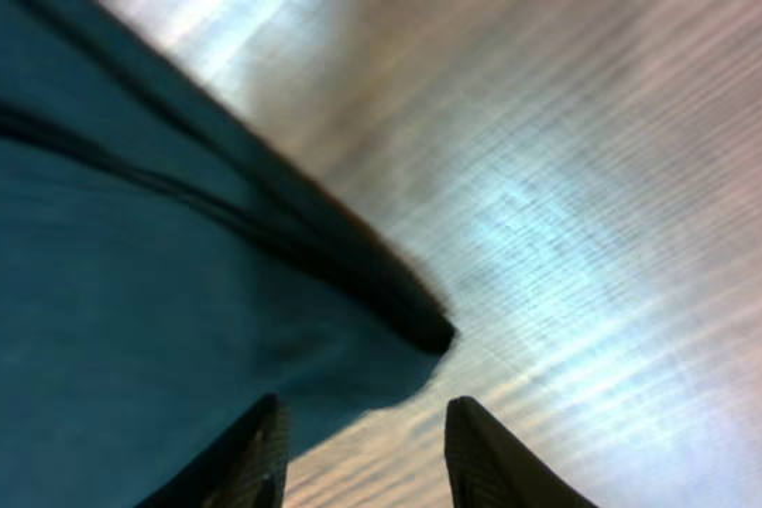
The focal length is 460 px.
**left or right of the jaws: the garment at pixel 117,316
[A] right
[B] left**
[B]

**What is the projected distance from the fingertips to the garment at pixel 117,316 along the approach direction?
[A] 5.0 centimeters
[B] 10.0 centimeters**
[A]

